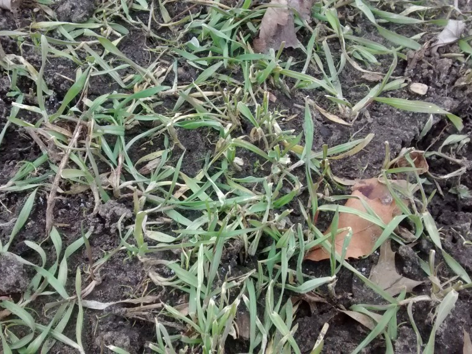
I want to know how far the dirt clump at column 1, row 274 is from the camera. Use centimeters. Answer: 32 cm
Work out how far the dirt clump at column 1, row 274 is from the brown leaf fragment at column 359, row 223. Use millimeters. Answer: 257 mm
